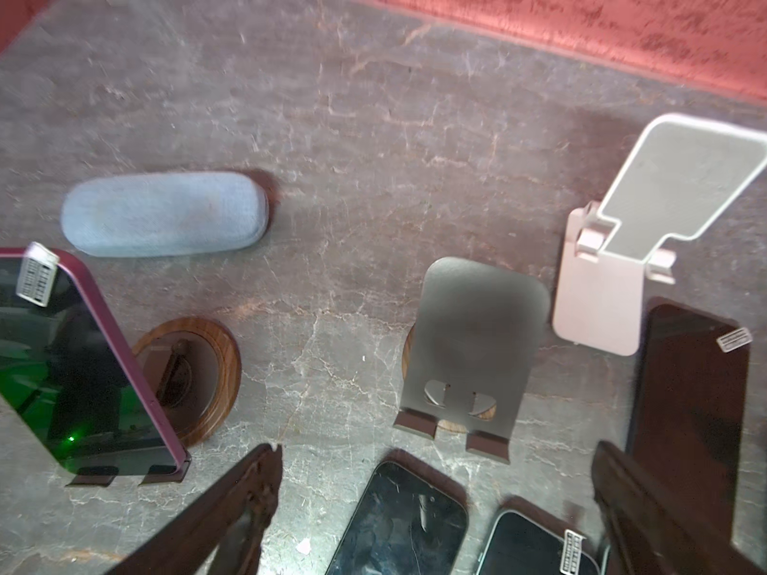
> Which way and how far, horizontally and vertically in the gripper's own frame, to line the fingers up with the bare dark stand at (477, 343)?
2.8 centimetres to the right / 2.3 centimetres down
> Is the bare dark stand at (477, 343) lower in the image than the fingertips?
no
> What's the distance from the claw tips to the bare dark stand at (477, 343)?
9.1 centimetres
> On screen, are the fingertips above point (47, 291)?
no
